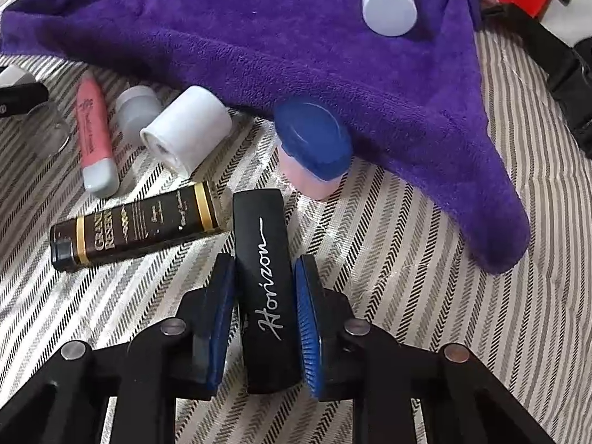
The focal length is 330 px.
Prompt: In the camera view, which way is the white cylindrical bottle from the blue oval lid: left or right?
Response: left

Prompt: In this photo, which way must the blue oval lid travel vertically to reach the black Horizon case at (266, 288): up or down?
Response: down

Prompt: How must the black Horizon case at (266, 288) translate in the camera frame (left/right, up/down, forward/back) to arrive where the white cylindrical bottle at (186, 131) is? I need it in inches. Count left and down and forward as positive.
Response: +1.3, -2.3, +0.7

